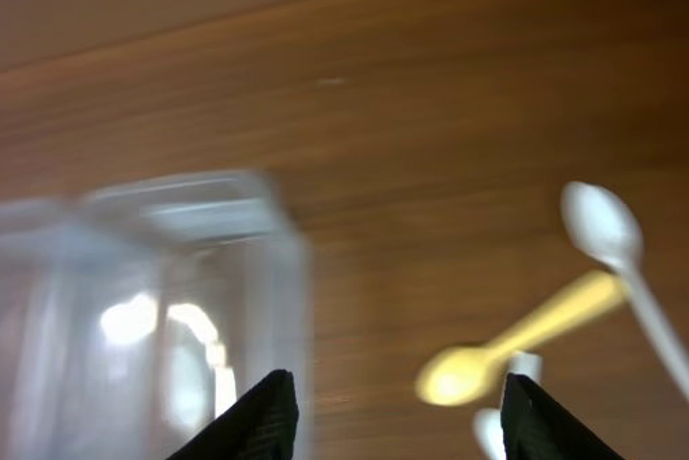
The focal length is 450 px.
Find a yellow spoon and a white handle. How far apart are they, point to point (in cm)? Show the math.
Yellow spoon: at (458, 375), depth ≈ 30.8 cm
White handle: at (667, 345), depth ≈ 30.0 cm
Gap across the image ≈ 14.4 cm
Depth gap = 30.8 - 30.0 = 0.8 cm
Distance = √(gap across the image² + depth gap²) = √(14.4² + 0.8²) = 14.4 cm
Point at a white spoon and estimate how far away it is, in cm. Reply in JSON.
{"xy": [598, 216], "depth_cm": 32.0}
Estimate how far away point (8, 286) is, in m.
0.38
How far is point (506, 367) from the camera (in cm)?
31.0
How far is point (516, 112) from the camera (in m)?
0.37
